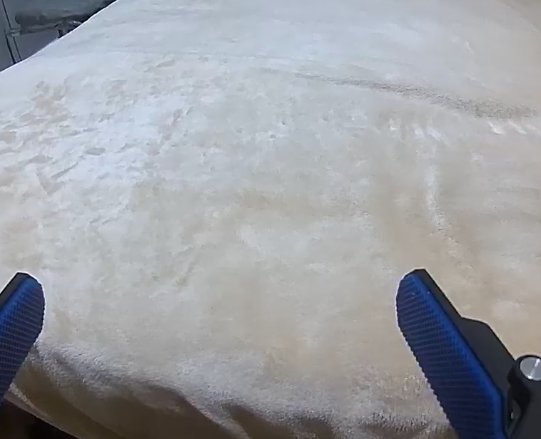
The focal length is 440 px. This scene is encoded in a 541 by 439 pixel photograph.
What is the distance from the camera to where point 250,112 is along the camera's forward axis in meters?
0.417

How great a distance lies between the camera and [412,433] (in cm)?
22.9

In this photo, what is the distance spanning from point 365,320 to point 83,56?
50.6 cm

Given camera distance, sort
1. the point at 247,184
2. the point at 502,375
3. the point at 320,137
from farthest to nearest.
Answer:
the point at 320,137 → the point at 247,184 → the point at 502,375

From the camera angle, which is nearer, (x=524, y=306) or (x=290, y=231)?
(x=524, y=306)

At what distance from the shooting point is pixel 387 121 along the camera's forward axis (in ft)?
1.281

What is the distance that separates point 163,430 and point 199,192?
7.04 inches

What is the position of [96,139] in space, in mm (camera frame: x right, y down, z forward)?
(-168, -76, 397)

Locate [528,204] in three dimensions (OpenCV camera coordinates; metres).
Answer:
(0.200, -0.004, 0.298)

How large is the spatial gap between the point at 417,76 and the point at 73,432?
1.587ft

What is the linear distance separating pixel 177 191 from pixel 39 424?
426 millimetres

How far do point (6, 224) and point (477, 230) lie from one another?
0.356 meters

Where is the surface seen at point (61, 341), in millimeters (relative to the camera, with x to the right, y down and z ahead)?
(-129, 82, 249)

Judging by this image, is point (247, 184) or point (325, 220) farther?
point (247, 184)

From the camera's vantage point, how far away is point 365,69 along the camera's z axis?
0.463 m

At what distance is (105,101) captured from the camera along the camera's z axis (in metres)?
0.450

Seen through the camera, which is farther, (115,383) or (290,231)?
(290,231)

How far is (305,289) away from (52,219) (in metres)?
0.198

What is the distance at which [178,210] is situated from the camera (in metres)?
0.318

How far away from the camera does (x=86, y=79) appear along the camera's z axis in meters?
0.486

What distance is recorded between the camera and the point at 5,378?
0.084 metres

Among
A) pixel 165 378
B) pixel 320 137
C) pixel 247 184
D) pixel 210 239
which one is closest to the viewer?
pixel 165 378

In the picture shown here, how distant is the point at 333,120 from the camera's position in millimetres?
397
